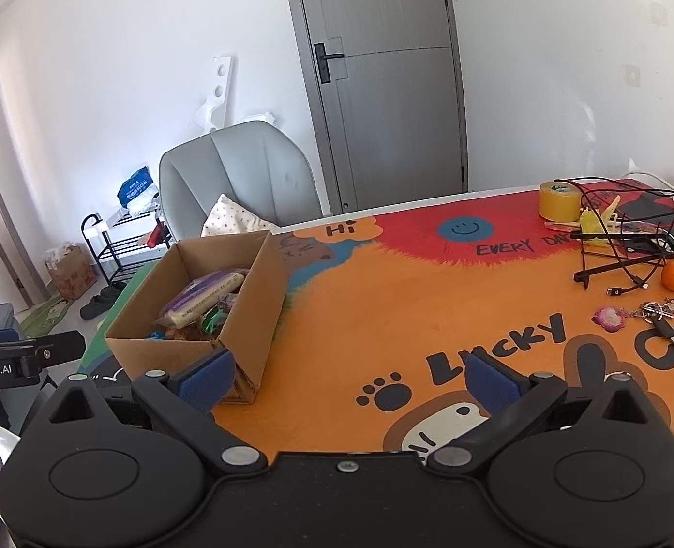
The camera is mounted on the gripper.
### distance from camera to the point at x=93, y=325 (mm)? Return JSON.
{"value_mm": 1806}

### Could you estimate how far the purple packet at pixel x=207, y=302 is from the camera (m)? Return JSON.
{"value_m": 0.416}

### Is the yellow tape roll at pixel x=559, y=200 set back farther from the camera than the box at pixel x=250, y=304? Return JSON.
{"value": true}

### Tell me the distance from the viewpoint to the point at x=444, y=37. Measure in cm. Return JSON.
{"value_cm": 160.6}

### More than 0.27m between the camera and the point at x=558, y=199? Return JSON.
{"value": true}

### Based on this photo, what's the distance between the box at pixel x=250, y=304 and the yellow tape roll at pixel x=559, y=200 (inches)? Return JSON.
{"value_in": 19.8}

